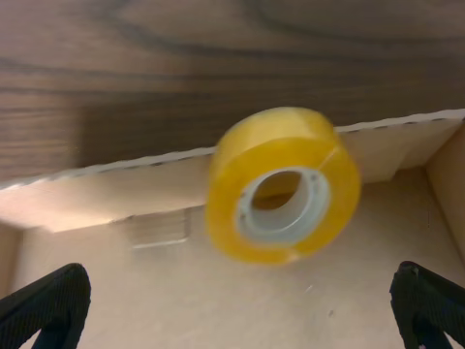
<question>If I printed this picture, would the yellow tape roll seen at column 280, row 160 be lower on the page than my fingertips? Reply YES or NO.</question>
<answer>NO.</answer>
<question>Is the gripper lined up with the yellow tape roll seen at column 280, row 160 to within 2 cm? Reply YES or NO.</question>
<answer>NO.</answer>
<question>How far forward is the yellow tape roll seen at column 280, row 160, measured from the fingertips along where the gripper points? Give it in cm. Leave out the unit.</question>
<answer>1.6</answer>
